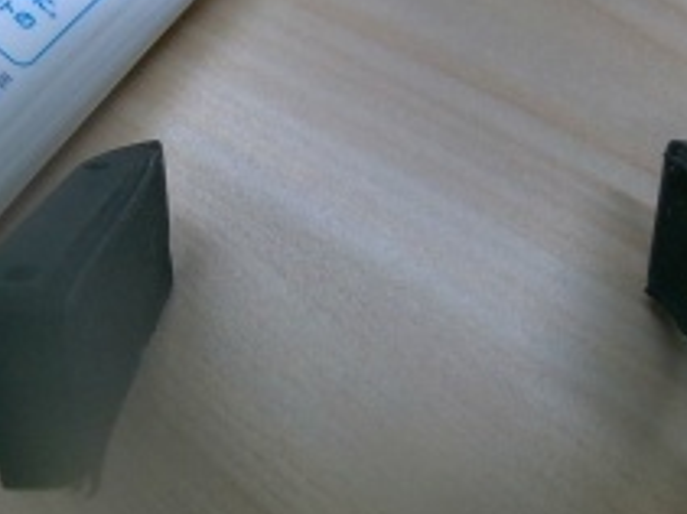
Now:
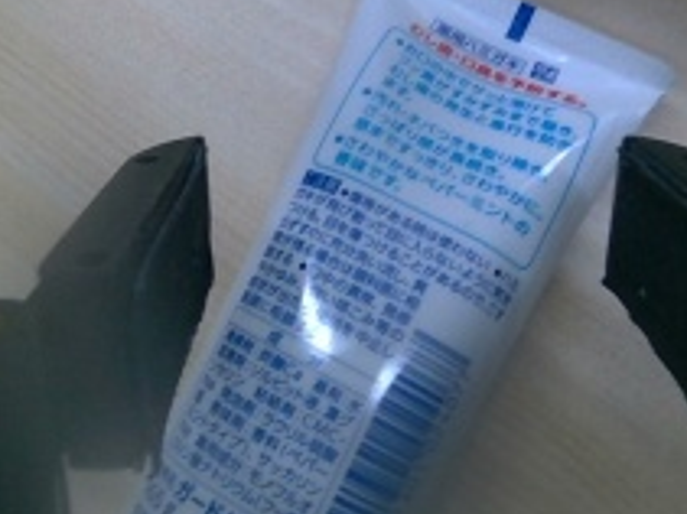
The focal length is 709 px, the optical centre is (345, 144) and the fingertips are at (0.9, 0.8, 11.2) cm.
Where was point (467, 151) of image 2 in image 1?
out of view
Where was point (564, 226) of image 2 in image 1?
[96, 34]
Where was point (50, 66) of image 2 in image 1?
out of view
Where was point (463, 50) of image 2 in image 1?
out of view
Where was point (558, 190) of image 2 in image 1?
out of view
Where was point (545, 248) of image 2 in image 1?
[57, 50]
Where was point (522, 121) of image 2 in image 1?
out of view
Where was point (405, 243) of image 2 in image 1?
out of view
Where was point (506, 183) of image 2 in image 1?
out of view
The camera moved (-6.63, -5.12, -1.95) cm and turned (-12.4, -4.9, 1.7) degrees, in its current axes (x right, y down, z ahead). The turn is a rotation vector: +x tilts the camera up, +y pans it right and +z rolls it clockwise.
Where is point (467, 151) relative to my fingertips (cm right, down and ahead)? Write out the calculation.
Same point in image 1: out of view, so can't triangulate
Estimated depth ≈ 12.3 cm
Right of the camera = (x - centre x) × depth / focal length = (467 - 345) × 12.3 / 709 = 2.1 cm
Down from the camera = (y - centre y) × depth / focal length = (151 - 144) × 12.3 / 709 = 0.1 cm
From the fingertips = (right, down, depth) - fingertips = (2.1, 0.1, 12.3) - (0.9, 0.8, 11.2) = (1.2, -0.7, 1.1) cm
Between the fingers? maybe
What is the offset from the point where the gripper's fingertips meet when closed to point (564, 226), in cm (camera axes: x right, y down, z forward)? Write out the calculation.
Same point in image 1: (96, 34)
Lens distortion: small
With the camera's turn undone = (96, 34) rotated by (12.4, 4.9, -1.7) degrees = (145, -119)
Disparity in x = 145 - 564 = -419 px
Pixels from centre = 145 - 345 = -200 px
Depth = (focal length × move right - pixels from centre × move ahead) / disparity = (709 × (-6.63) - (-200) × (-1.95)) / (-419) = (-4700.67 - 390) / (-419) = -5090.67 / (-419) = 12.1 cm
Right of the camera = (x - centre x) × depth / focal length = (564 - 345) × 12.1 / 709 = 3.7 cm
Down from the camera = (y - centre y) × depth / focal length = (226 - 144) × 12.1 / 709 = 1.4 cm
From the fingertips = (right, down, depth) - fingertips = (3.7, 1.4, 12.1) - (0.9, 0.8, 11.2) = (2.8, 0.6, 0.9) cm
Between the fingers? maybe
